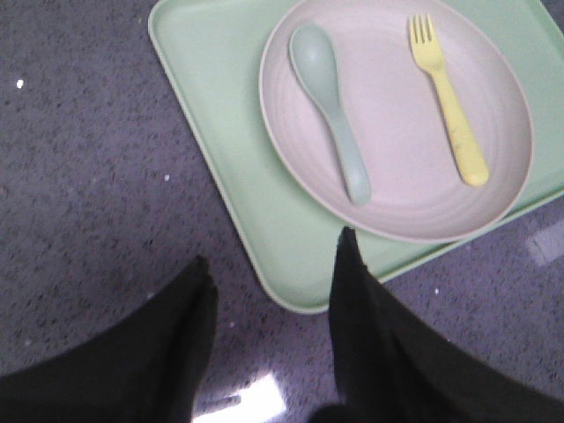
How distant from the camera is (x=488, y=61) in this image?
1.257ft

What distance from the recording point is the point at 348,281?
11.2 centimetres

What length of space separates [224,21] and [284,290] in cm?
21.7

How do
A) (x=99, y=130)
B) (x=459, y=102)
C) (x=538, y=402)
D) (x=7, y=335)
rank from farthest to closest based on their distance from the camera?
1. (x=459, y=102)
2. (x=99, y=130)
3. (x=7, y=335)
4. (x=538, y=402)

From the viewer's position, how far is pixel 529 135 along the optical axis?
1.176 ft

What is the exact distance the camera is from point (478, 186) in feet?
1.168

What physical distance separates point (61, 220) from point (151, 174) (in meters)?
0.063

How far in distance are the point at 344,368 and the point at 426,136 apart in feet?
0.969

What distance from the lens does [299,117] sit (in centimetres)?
33.9

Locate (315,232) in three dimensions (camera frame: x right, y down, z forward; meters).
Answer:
(0.023, 0.029, 0.311)

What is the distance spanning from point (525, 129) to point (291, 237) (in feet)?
0.722

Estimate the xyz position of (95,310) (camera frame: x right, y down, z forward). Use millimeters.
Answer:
(-114, 72, 265)

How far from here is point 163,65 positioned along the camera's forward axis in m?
0.313

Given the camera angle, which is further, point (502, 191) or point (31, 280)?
point (502, 191)

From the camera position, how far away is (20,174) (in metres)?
0.280

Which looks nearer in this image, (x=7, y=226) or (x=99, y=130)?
(x=7, y=226)

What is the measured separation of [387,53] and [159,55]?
196mm

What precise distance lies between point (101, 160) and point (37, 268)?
0.257ft

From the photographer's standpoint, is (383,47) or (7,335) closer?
(7,335)

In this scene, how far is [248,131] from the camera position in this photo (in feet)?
1.061

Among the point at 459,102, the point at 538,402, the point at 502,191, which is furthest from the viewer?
the point at 459,102

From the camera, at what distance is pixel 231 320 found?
0.282 metres

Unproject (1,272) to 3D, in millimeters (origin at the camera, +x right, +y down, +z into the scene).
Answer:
(-168, 48, 260)
